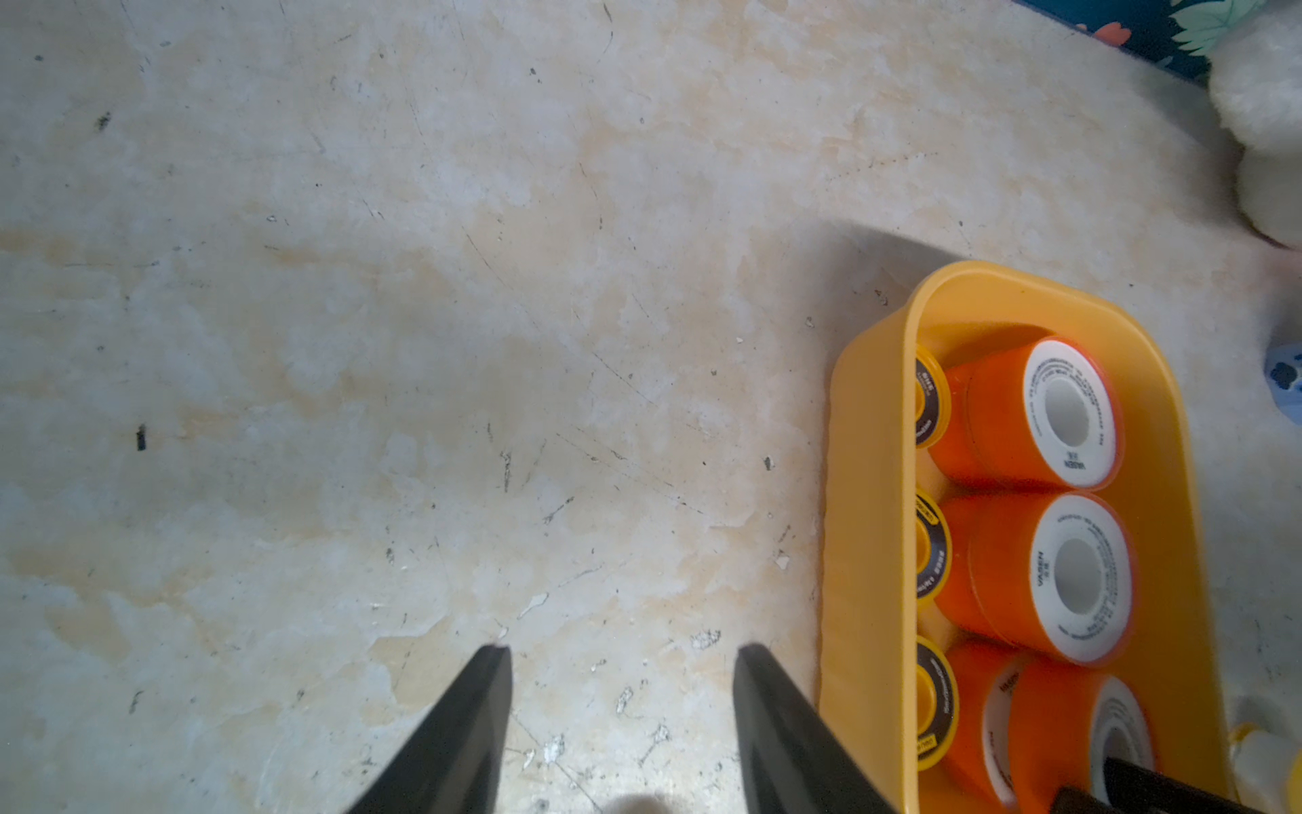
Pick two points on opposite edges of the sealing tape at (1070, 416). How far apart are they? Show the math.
Real size ≈ 6.4 cm
Opposite edges: (1026, 486), (1029, 343)
Size in the image = √((1029 − 1026)² + (486 − 343)²) = 143 px
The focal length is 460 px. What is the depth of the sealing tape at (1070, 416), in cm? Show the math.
Depth = focal length × real size / size in the image = 460 × 6.4 / 143 = 20.6 cm
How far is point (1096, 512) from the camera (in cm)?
21.0
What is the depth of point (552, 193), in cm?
23.1
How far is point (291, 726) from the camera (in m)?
0.17
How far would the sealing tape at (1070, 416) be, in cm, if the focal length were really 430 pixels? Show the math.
Depth = focal length × real size / size in the image = 430 × 6.4 / 143 = 19.2 cm
